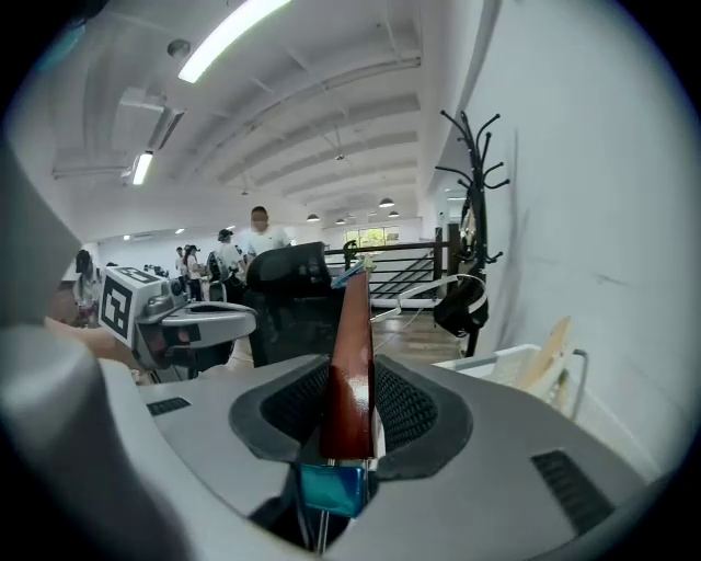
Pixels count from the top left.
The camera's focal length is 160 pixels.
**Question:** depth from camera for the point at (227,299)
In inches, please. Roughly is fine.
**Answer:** It's 87 inches away.

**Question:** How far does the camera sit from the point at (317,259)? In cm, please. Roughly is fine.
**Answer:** The point at (317,259) sits about 51 centimeters away.

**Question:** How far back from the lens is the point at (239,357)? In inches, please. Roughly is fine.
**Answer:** I'd say 65 inches.

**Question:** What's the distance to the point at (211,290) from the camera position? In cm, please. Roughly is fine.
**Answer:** 209 centimeters, roughly.

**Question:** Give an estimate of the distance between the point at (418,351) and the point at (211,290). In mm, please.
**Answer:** ~2942 millimeters

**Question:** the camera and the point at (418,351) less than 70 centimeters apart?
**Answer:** nope

